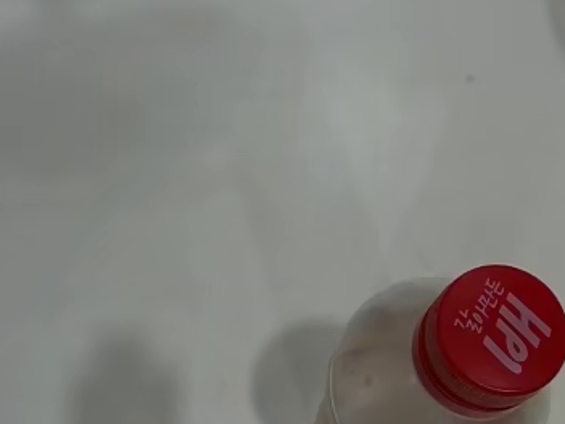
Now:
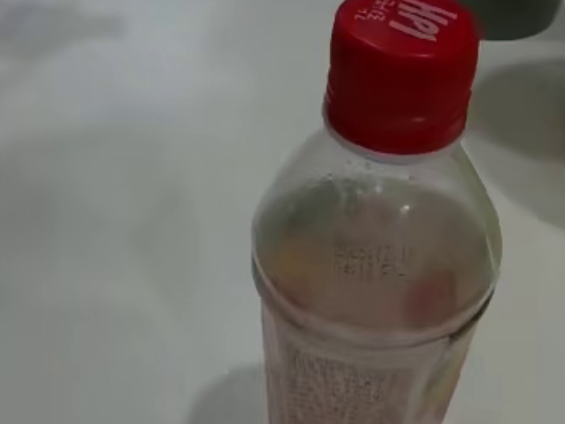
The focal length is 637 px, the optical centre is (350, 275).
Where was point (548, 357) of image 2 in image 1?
out of view
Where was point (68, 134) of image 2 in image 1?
[180, 15]
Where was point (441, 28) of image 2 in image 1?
[531, 351]
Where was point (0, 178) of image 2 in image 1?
[112, 60]
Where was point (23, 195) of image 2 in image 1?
[132, 87]
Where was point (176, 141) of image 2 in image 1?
[286, 43]
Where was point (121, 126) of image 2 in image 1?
[234, 14]
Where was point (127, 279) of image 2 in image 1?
[220, 205]
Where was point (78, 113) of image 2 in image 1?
out of view
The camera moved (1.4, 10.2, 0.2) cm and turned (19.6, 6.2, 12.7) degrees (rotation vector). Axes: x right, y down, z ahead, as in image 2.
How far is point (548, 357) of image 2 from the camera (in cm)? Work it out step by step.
In image 1: out of view, so can't triangulate
Estimated depth ≈ 33.0 cm
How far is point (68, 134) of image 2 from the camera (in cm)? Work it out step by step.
In image 1: (180, 15)
Lens distortion: small
Corrected for the turn = (180, 15) rotated by (-19.6, -6.2, -12.7) degrees = (89, 288)
Disparity in y = 288 − 134 = 154 px
Pixels from centre = 288 − 275 = 13 px
Depth = (focal length × move down − pixels from centre × move ahead) ÷ disparity = (637 × 10.2 − 13 × 0.2) ÷ 154 = (6497.4 − 2.6) ÷ 154 = 6494.8 ÷ 154 = 42.2 cm
